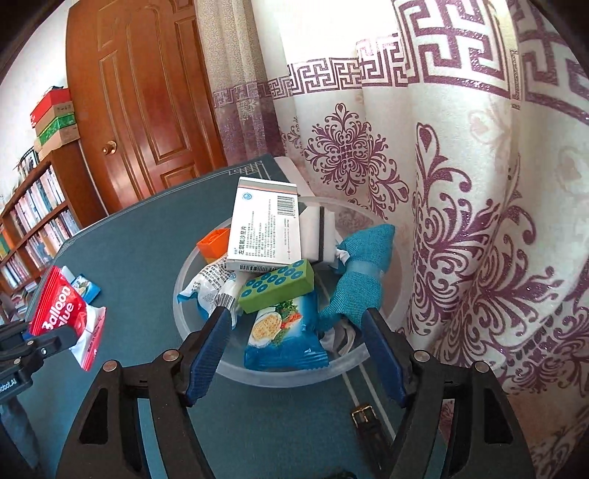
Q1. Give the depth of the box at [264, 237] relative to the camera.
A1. 19.6 cm

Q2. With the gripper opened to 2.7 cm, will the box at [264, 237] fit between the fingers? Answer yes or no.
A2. no

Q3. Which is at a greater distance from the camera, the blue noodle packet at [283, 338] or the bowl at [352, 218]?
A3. the bowl

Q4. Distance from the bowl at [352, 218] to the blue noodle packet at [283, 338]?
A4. 17.3 cm

